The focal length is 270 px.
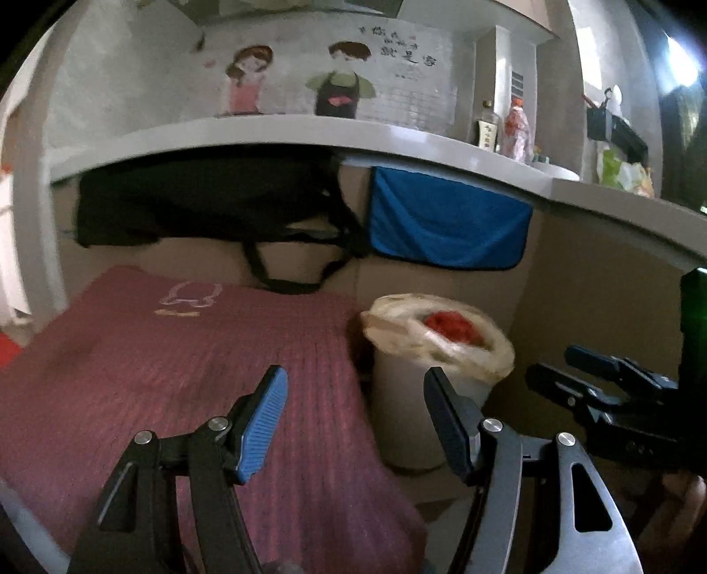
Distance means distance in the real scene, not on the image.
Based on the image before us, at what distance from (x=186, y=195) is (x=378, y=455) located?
0.53 m

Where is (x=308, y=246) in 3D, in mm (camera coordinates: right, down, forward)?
(-88, -99, 513)

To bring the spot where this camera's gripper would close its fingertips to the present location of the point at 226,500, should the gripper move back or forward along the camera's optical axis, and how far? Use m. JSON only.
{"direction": "back", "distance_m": 0.085}

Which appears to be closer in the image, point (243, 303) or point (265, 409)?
point (265, 409)

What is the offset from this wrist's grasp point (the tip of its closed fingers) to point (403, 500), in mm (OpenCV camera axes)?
(44, 146, 61)

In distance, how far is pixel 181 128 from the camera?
366mm

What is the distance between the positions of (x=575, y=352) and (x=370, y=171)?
42.6 cm

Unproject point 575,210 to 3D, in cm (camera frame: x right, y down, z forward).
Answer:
(45.5, -18.0, 39.8)

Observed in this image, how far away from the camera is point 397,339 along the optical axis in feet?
1.20

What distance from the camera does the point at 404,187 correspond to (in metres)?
0.46

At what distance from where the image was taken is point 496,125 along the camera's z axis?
2.152ft

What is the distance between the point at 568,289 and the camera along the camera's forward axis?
0.42 metres

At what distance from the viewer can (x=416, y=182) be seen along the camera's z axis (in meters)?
0.46

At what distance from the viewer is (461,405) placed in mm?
84

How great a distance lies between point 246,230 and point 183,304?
18.1cm

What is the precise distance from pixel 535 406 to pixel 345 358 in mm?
461

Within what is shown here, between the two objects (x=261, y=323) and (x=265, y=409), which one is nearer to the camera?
(x=265, y=409)

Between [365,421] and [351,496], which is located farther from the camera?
[365,421]

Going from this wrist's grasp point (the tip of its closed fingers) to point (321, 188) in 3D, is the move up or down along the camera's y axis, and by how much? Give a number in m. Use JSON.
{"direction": "up", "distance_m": 0.229}

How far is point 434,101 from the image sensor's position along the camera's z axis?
84.4 centimetres

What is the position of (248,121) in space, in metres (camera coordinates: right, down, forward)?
(-0.185, -0.312, 0.378)

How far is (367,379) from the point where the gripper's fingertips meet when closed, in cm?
38.3

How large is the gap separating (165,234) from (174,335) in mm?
268

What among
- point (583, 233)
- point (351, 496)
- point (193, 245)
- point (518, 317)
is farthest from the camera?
point (518, 317)

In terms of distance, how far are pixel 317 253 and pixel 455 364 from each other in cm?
32.2

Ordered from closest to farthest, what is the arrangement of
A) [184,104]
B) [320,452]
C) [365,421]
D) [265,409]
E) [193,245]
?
[265,409] < [320,452] < [365,421] < [193,245] < [184,104]

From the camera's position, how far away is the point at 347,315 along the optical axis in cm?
48.5
